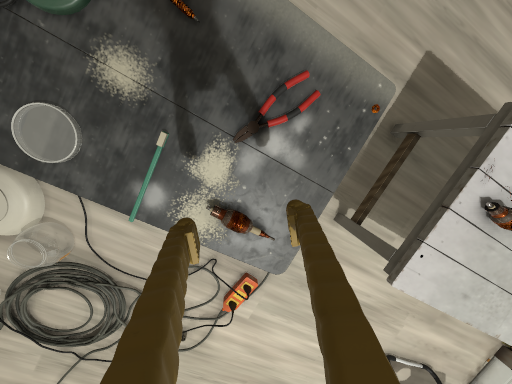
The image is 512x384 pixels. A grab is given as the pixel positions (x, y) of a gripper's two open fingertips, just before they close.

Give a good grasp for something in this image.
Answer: [[271, 85], [285, 127]]

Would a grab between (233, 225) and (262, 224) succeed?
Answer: No

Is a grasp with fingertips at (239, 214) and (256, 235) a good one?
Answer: No

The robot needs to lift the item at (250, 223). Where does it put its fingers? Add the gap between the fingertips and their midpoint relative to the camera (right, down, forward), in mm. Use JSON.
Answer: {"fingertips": [[235, 233], [249, 209]], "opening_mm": 57, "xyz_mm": [-27, 60, 416]}

